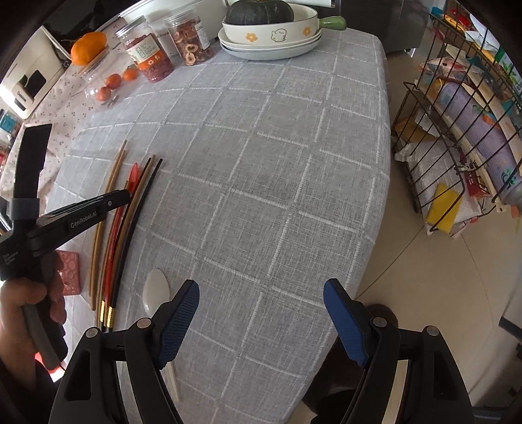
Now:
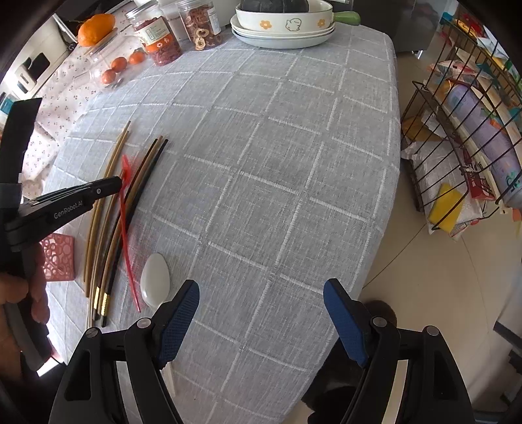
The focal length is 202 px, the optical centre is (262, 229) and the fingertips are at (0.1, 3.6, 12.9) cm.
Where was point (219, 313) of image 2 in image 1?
[216, 323]
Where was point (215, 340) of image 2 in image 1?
[213, 349]
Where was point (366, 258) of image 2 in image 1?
[356, 268]
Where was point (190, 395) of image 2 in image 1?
[193, 401]
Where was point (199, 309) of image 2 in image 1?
[197, 319]
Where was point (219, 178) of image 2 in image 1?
[212, 196]
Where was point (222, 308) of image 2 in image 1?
[219, 318]
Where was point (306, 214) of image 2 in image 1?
[296, 228]
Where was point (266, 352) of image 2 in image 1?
[262, 360]
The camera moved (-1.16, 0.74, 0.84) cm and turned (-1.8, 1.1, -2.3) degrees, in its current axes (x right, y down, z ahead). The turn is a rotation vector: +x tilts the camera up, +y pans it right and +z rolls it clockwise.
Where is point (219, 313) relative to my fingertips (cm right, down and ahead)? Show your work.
Match in image 1: (216, 323)
Lens distortion: too large to triangulate
Estimated depth ≈ 16.6 cm
Right of the camera ≈ -3.9 cm
Down from the camera ≈ 7.5 cm
Offset = (right, down, depth) − fingertips = (-3.9, 7.5, 16.6) − (0.1, 3.6, 12.9) = (-4.0, 3.9, 3.7) cm
If I closed now, would that point be between the fingertips? no
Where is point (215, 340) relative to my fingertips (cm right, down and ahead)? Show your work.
Match in image 1: (213, 349)
Lens distortion: too large to triangulate
Estimated depth ≈ 16.2 cm
Right of the camera ≈ -4.3 cm
Down from the camera ≈ 10.2 cm
Offset = (right, down, depth) − fingertips = (-4.3, 10.2, 16.2) − (0.1, 3.6, 12.9) = (-4.4, 6.6, 3.3) cm
If I closed now, would that point be between the fingertips? no
